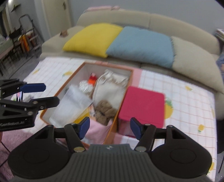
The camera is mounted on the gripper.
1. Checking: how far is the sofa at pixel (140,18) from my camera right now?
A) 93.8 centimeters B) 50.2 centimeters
A
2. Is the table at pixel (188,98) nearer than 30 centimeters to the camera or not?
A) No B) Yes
A
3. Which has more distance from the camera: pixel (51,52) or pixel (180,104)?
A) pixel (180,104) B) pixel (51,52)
B
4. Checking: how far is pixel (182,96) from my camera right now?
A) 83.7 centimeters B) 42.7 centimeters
B
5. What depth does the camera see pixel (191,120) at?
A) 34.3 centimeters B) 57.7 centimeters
A
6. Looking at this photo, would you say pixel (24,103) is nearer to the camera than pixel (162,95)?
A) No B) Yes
B
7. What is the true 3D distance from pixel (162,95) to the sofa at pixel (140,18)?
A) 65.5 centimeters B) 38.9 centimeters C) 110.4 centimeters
C
